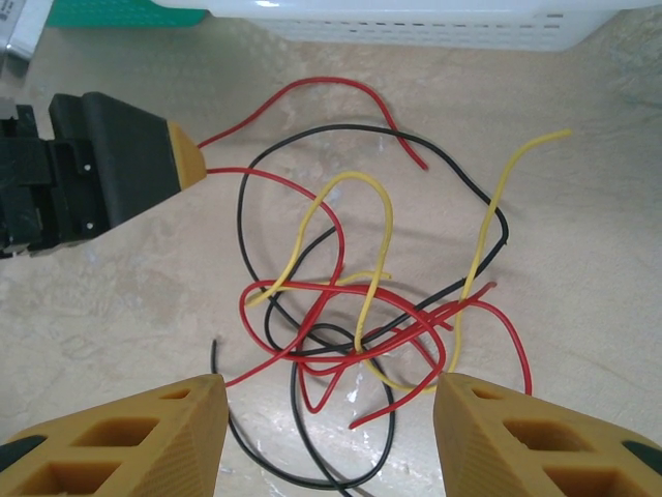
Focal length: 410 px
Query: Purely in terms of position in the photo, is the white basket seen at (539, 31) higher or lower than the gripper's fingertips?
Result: higher
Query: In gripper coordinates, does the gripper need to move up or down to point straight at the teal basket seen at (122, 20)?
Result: up
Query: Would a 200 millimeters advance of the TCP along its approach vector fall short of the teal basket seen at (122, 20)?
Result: yes
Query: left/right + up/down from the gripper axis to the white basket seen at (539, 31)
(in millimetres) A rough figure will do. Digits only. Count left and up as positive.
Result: -99, 77
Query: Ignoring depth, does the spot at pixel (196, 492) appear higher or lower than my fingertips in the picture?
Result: lower
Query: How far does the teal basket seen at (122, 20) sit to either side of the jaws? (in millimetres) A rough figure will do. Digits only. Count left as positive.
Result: 167
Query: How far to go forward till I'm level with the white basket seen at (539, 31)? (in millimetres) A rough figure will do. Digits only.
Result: 154
